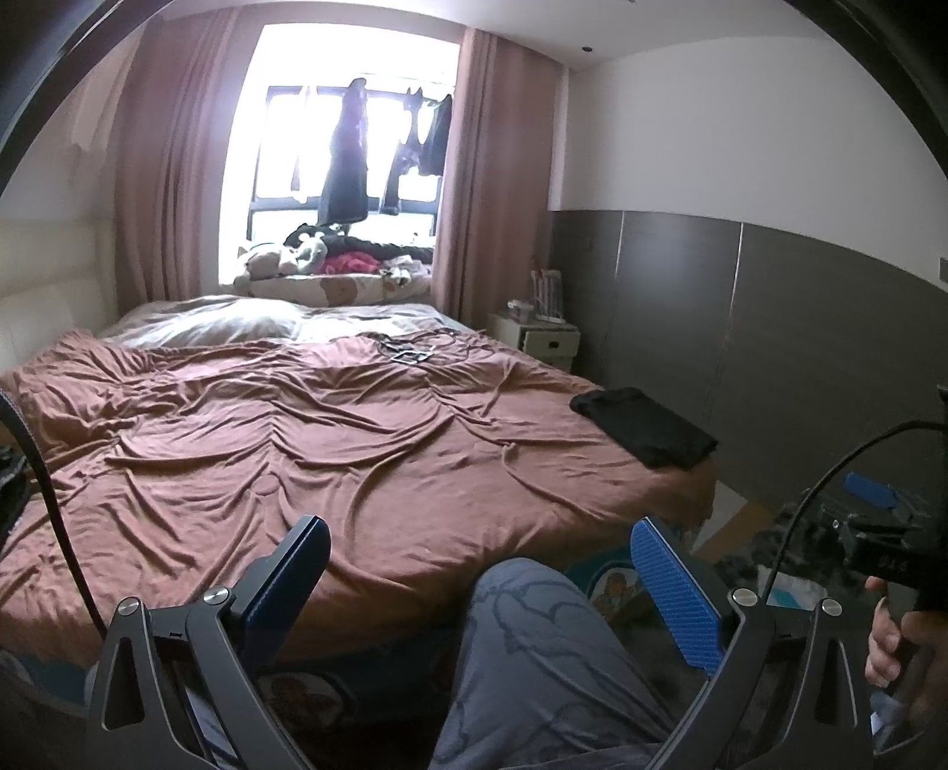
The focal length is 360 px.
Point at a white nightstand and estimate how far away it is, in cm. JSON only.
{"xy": [554, 343], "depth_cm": 189.8}
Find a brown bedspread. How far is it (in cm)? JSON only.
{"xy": [185, 458], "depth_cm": 44.8}
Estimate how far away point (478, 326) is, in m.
2.05
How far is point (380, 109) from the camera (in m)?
1.66
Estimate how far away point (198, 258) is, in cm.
125.0
